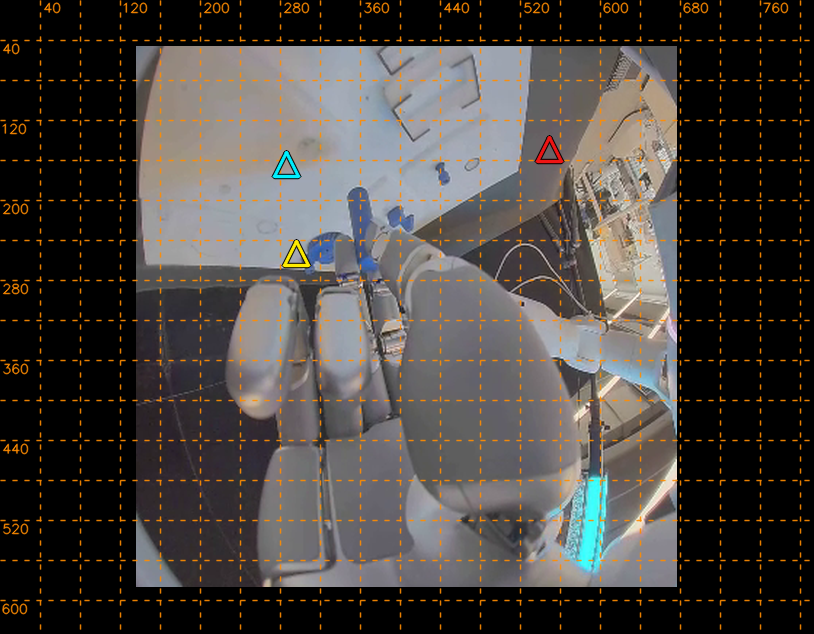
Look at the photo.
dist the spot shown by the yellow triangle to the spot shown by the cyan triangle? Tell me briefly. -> Just about 14.9 centimeters.
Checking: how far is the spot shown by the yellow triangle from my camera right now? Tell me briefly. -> 26.9 centimeters, roughly.
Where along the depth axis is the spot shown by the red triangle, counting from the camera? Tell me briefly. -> 23.0 centimeters or so.
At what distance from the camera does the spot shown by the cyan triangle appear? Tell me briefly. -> Looks like 13.5 centimeters.
